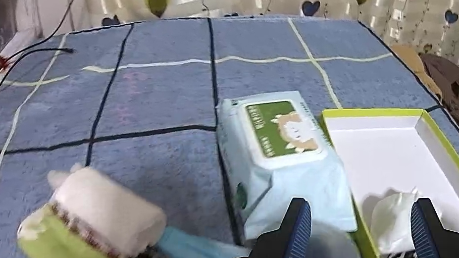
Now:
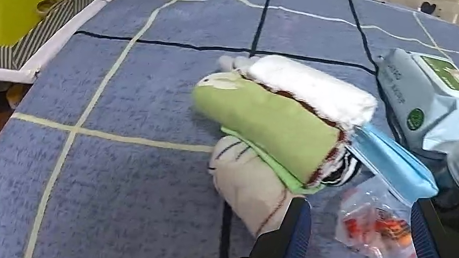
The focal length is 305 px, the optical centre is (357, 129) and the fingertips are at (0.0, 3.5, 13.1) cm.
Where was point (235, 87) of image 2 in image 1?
[37, 236]
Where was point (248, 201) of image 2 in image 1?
out of view
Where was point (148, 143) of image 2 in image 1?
out of view
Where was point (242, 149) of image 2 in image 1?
out of view
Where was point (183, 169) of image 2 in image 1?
out of view
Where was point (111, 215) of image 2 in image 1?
out of view
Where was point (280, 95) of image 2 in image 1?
[72, 234]
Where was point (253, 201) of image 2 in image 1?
out of view
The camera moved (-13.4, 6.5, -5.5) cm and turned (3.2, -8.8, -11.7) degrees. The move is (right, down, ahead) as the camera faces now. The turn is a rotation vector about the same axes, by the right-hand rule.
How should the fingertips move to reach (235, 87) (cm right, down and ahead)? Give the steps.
Match in image 1: (37, 236)
Lens distortion: too large to triangulate
Depth: about 19.9 cm
Right of the camera: about -8.5 cm
Down from the camera: about -2.9 cm
Offset = (right, down, depth) - fingertips = (-8.5, -2.9, 19.9) - (0.0, 3.5, 13.1) = (-8.5, -6.4, 6.8) cm
Would closing now pinch that exact spot? no
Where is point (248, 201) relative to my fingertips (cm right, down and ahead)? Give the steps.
Match in image 1: out of view, so can't triangulate
Depth: about 18.2 cm
Right of the camera: about -7.0 cm
Down from the camera: about 4.6 cm
Offset = (right, down, depth) - fingertips = (-7.0, 4.6, 18.2) - (0.0, 3.5, 13.1) = (-7.0, 1.1, 5.1) cm
Would closing now pinch that exact spot? no
